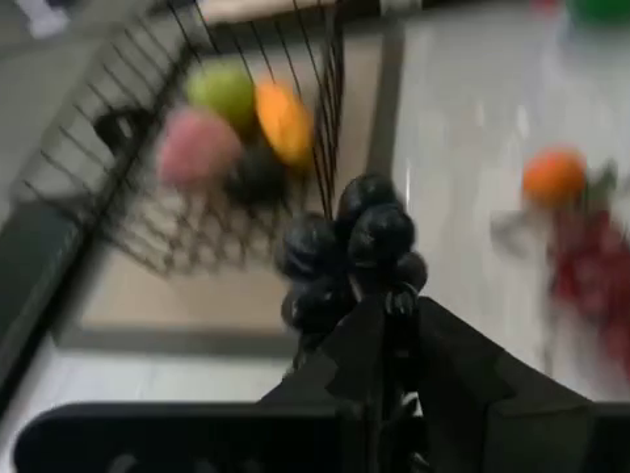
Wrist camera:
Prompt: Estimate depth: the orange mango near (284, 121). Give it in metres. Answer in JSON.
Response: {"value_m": 0.382}

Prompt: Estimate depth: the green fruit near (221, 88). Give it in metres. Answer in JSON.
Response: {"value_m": 0.429}

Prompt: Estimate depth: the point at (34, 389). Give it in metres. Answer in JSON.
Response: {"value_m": 0.369}

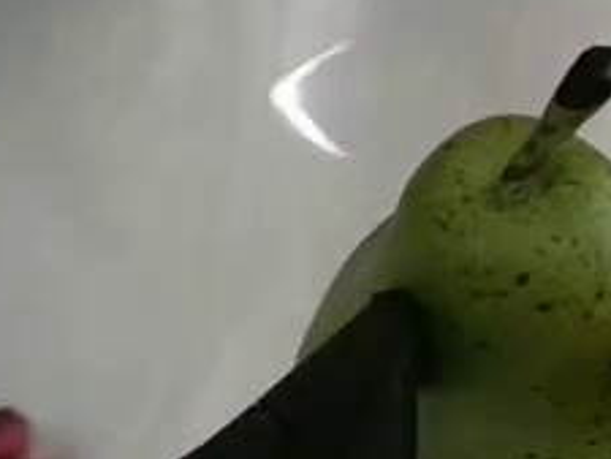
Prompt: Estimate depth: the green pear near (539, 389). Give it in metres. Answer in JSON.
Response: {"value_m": 0.098}

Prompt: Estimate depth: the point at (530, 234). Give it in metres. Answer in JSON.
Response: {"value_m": 0.094}

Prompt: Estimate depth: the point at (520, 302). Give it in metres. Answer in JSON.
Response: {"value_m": 0.095}

